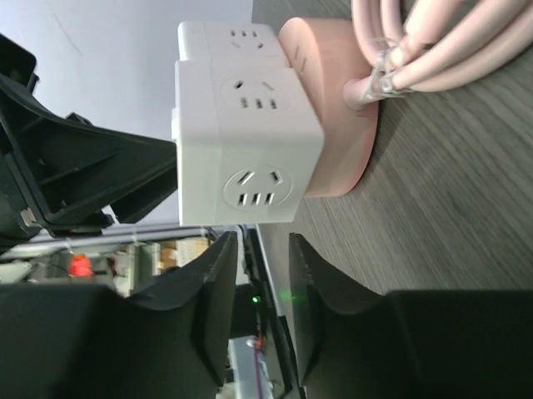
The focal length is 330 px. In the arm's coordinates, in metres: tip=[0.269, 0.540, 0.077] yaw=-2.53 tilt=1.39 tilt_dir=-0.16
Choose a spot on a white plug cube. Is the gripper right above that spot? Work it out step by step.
White plug cube: at (251, 137)
Spot straight below the gripper: (371, 232)
Offset right in the picture ~ 0.014 m, ignoring height (the point only appears left of the landing spot because of the viewpoint)
Offset up in the picture ~ 0.045 m
Picture right, in the arm's axes = (cos(yaw), sin(yaw)) = (cos(-2.53), sin(-2.53)) = (-0.819, -0.574)
Picture up, in the arm's axes = (-sin(yaw), cos(yaw)) = (0.574, -0.819)
Move = offset right * picture right + offset up * picture up = 0.014 * (-0.819, -0.574) + 0.045 * (0.574, -0.819) = (0.014, -0.045) m
Goal = tip + move = (0.269, 0.540) + (0.014, -0.045) = (0.283, 0.495) m
Distance to move = sqrt(0.014**2 + (-0.045)**2) = 0.047 m
Lined up (within 0.02 m)? 0.047 >= 0.02, so no
